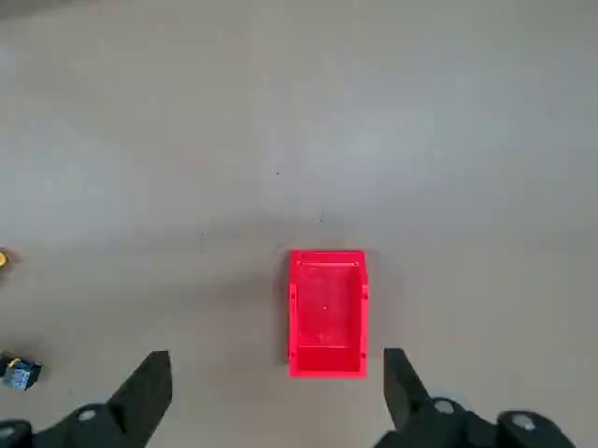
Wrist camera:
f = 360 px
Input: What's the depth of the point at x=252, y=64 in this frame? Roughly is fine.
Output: Approximately 0.54m
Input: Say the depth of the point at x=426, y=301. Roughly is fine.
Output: Approximately 0.58m
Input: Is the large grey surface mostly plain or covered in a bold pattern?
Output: Mostly plain, with a few dark specks
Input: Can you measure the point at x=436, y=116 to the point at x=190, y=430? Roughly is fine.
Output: Approximately 0.66m
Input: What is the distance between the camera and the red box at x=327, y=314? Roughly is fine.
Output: Approximately 0.58m
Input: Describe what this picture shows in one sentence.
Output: An open red plastic box sits on a plain grey surface between two black gripper fingers, with parts of a couple of small objects visible at the left edge.
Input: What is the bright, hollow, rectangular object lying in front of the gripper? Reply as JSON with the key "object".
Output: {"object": "red plastic box"}
